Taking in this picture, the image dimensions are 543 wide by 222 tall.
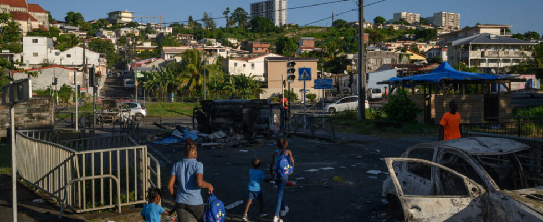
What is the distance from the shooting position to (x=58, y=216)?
662 centimetres

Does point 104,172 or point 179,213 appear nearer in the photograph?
point 179,213

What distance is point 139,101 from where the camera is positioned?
49.1 meters

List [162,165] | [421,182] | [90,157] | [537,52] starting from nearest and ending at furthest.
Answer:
1. [421,182]
2. [90,157]
3. [162,165]
4. [537,52]

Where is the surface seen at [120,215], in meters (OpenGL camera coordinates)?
(-2.40, -1.66, -6.60)

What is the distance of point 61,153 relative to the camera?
6848 mm

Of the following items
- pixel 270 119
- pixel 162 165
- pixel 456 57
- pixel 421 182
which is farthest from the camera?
pixel 456 57

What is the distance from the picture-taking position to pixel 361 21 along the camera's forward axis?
22.8 meters

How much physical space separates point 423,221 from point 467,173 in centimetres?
123

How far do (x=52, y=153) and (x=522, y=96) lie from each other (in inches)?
1819

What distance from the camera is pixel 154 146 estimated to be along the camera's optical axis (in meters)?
16.3

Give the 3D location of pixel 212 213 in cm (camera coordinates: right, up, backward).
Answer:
(-73, -126, -512)

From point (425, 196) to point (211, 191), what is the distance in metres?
2.67

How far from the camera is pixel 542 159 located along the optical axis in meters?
6.17

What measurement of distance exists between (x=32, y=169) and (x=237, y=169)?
16.1ft

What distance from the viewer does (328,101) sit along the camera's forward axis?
45344mm

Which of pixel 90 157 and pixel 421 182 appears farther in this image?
pixel 90 157

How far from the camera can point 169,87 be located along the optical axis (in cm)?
5362

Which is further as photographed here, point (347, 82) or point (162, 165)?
point (347, 82)

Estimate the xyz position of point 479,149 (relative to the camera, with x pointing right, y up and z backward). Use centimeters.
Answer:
(288, -53, -577)

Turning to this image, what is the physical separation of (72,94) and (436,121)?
42.3m

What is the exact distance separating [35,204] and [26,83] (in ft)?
11.8

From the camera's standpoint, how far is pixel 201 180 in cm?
523
